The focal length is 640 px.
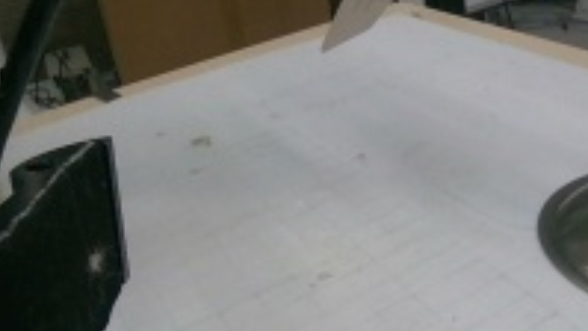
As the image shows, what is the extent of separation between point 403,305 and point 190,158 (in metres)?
0.273

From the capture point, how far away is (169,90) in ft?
2.378

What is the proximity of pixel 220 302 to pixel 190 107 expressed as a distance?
12.75 inches

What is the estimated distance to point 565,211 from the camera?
38.6cm

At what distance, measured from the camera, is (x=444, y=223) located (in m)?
0.405

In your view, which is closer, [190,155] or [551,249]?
[551,249]

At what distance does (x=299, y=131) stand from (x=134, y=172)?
146 mm

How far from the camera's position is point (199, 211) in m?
0.476

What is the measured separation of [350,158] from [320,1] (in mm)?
1976

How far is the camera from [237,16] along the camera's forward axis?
2.266 meters

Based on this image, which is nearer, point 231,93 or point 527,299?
point 527,299

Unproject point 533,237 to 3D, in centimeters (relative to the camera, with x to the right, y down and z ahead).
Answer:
(14.2, 4.3, 37.4)

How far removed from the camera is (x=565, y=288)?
1.091ft

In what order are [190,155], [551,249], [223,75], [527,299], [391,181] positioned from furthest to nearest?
1. [223,75]
2. [190,155]
3. [391,181]
4. [551,249]
5. [527,299]

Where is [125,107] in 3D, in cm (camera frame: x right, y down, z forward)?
(-18.0, -6.2, 69.8)

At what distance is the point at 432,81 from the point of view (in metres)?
0.616

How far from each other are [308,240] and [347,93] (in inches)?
9.74

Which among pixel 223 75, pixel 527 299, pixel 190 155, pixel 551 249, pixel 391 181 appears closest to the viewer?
pixel 527 299

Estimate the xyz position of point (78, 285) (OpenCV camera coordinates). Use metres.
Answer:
(-0.028, 0.015, 0.084)

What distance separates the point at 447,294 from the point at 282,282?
0.098 metres

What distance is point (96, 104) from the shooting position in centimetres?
72.1

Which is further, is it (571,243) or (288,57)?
(288,57)

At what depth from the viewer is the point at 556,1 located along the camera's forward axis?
3.053m
